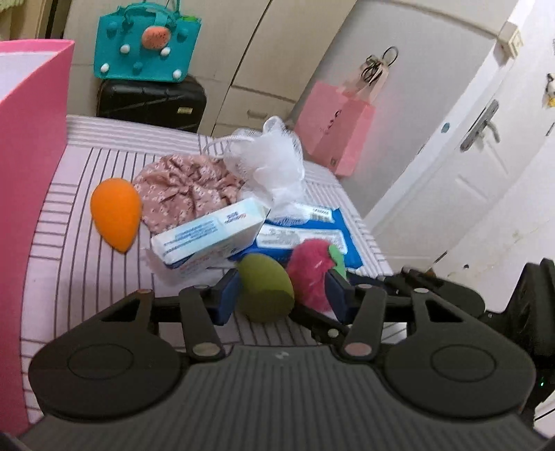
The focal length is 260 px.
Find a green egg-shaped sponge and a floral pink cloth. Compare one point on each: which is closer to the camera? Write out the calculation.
Green egg-shaped sponge: at (265, 291), depth: about 16.1 cm
Floral pink cloth: at (187, 191), depth: about 19.5 cm
Depths: 16.1 < 19.5
Closer: green egg-shaped sponge
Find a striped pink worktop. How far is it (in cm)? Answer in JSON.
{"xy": [87, 278], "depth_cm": 13.4}
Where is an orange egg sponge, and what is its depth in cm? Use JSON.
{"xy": [116, 213], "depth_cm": 14.8}
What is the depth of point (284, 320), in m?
0.190
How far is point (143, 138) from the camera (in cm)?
25.8
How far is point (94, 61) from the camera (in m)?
0.486
